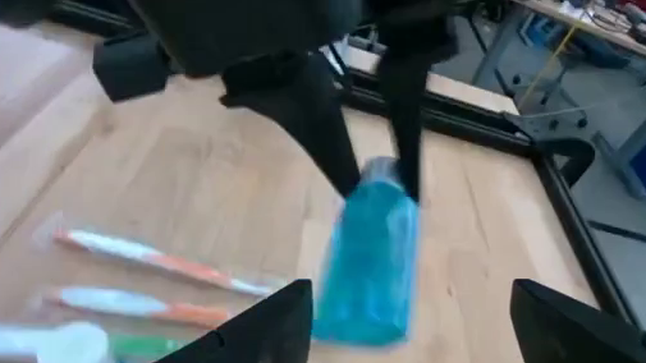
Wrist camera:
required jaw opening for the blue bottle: 3 centimetres
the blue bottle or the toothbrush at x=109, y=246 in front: the blue bottle
